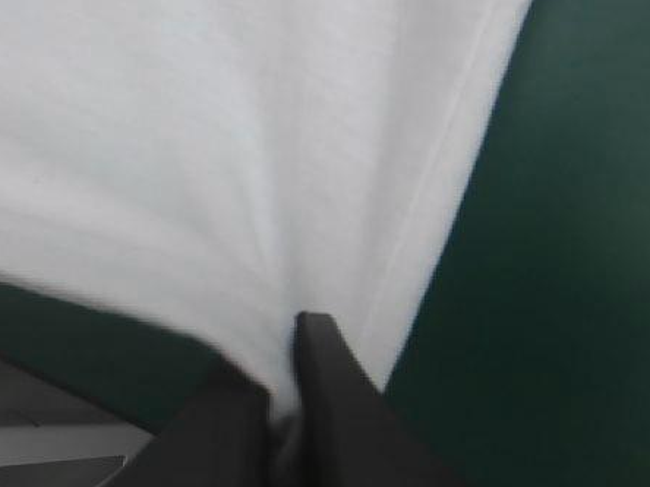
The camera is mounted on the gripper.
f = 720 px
Question: How far apart are the spot at pixel (191, 433) and the spot at pixel (593, 433) in real space, point to point? (in centimeters)
Answer: 12.0 centimetres

Question: Which is farther away in this picture, the spot at pixel (191, 433) or the spot at pixel (111, 62)?
Answer: the spot at pixel (111, 62)

Question: distance from the spot at pixel (237, 16) to the spot at pixel (224, 136)? (in centimeters)
Answer: 3.2 centimetres

